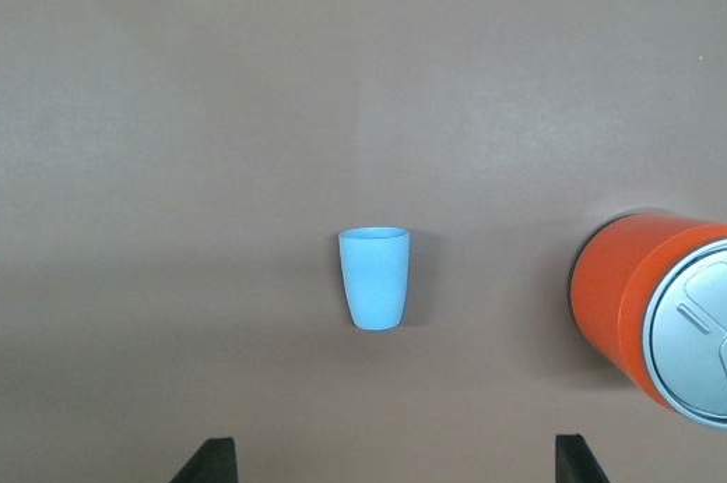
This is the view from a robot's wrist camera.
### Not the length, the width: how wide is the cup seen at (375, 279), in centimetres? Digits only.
7.4

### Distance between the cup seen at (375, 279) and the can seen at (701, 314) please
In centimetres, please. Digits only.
31.2

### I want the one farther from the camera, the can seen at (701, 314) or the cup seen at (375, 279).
cup

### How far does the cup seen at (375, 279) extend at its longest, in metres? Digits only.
0.122

